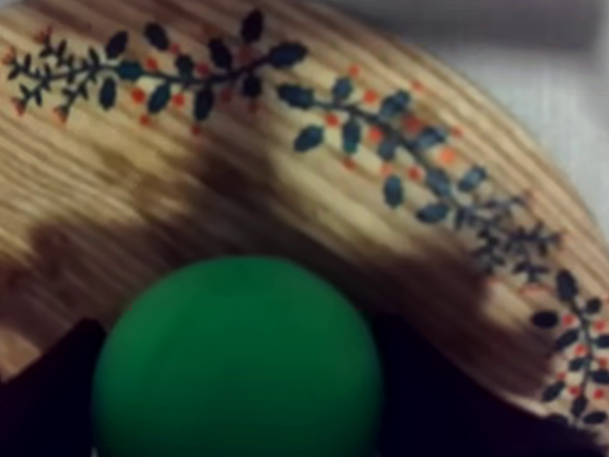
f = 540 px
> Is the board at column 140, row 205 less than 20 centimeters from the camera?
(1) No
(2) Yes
(2) Yes
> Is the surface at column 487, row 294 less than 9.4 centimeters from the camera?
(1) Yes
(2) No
(2) No
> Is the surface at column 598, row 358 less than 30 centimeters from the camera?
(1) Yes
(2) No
(1) Yes
